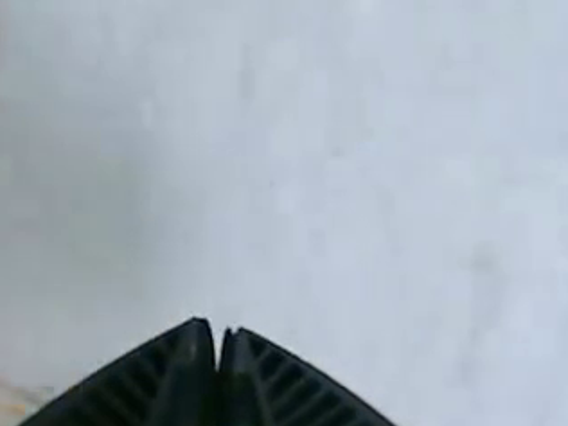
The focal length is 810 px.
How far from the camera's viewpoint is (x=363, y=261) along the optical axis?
0.192 meters

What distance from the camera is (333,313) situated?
0.630 ft

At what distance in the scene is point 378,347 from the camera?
0.634 ft

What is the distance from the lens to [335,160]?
191 millimetres

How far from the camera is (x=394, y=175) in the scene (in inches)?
7.56

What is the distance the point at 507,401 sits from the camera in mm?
196

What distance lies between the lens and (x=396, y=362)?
0.636 feet

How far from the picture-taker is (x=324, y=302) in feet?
0.629

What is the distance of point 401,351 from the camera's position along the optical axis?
194 millimetres

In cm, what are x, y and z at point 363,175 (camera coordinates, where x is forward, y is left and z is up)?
(19.2, -1.9, 0.9)
